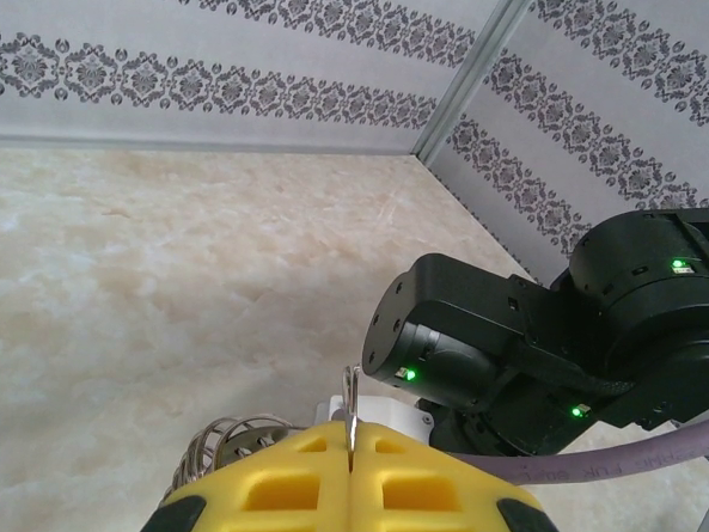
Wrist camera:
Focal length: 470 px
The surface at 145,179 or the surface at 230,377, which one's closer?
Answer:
The surface at 230,377
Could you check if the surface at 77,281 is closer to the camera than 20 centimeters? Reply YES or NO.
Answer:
NO
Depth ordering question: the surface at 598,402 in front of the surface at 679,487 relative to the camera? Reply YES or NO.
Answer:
YES
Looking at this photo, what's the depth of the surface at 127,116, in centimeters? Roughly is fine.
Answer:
Approx. 60 centimeters
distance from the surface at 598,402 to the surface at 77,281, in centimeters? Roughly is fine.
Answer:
Approx. 42 centimeters
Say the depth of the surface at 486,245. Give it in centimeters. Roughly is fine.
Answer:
Approx. 80 centimeters
